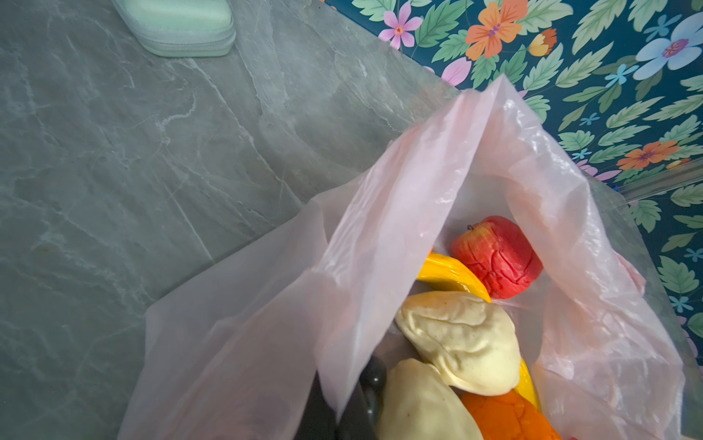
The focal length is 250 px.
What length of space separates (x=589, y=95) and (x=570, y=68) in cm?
7.9

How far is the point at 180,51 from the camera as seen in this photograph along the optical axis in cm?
19.1

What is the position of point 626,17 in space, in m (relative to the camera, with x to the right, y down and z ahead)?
(0.398, -0.264, 0.339)

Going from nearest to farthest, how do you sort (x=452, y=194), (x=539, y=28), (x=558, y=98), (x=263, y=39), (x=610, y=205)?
(x=452, y=194) → (x=263, y=39) → (x=539, y=28) → (x=558, y=98) → (x=610, y=205)

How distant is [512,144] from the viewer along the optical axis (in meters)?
0.159

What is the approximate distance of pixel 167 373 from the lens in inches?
5.23

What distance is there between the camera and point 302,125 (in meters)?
0.232

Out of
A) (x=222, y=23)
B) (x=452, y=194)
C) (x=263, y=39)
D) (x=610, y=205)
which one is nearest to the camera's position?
(x=452, y=194)

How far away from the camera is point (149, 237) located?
0.493 feet

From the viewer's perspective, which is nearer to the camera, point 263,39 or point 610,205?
point 263,39

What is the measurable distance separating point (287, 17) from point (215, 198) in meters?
0.225

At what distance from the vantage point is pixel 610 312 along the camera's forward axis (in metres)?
0.180

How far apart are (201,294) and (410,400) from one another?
0.441 feet

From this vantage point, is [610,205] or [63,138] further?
[610,205]

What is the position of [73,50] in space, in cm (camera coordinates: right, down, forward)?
(-18.1, -11.1, 16.8)

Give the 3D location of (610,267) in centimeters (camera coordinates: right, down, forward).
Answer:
(18.5, 2.8, 16.6)

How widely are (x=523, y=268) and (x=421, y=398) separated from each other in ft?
0.437

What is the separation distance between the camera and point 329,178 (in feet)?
0.738

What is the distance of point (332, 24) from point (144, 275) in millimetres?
328

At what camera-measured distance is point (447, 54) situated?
0.393 m

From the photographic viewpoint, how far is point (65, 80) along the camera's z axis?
0.522 ft

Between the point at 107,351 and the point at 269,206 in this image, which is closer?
the point at 107,351

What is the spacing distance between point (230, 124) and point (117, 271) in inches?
4.87
